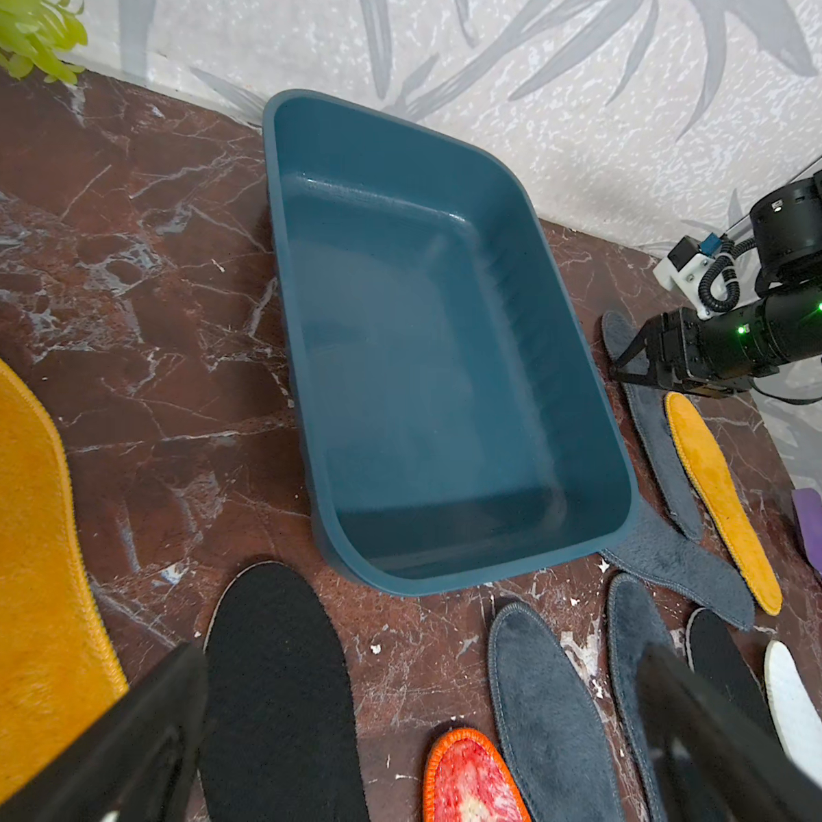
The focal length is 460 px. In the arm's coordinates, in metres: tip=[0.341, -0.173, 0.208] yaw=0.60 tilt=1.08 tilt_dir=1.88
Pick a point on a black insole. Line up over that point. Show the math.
Black insole: at (279, 757)
Going straight down, the gripper lands at: (251, 691)
Gap right in the picture ≈ 0.020 m
Gap up in the picture ≈ -0.027 m
Picture right, in the arm's axes = (cos(yaw), sin(yaw)) = (cos(0.60), sin(0.60)) = (0.825, 0.565)
Picture up, in the arm's axes = (-sin(yaw), cos(yaw)) = (-0.565, 0.825)
Move = gap right · picture right + gap up · picture up = 0.020 · (0.825, 0.565) + (-0.027) · (-0.565, 0.825) = (0.032, -0.011) m
New position = tip + move = (0.341, -0.173) + (0.032, -0.011) = (0.373, -0.184) m
Distance to move = √(0.032² + (-0.011)²) = 0.034 m
Already lined up (within 0.02 m)? 0.034 ≥ 0.02, so no
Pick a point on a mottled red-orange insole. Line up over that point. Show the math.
Mottled red-orange insole: at (471, 792)
Going straight down, the gripper lands at: (251, 691)
Gap right in the picture ≈ 0.133 m
Gap up in the picture ≈ -0.046 m
Picture right, in the arm's axes = (cos(yaw), sin(yaw)) = (cos(0.60), sin(0.60)) = (0.825, 0.565)
Picture up, in the arm's axes = (-sin(yaw), cos(yaw)) = (-0.565, 0.825)
Move = gap right · picture right + gap up · picture up = 0.133 · (0.825, 0.565) + (-0.046) · (-0.565, 0.825) = (0.136, 0.037) m
New position = tip + move = (0.341, -0.173) + (0.136, 0.037) = (0.477, -0.136) m
Distance to move = √(0.136² + 0.037²) = 0.141 m
Already lined up (within 0.02 m)? 0.141 ≥ 0.02, so no
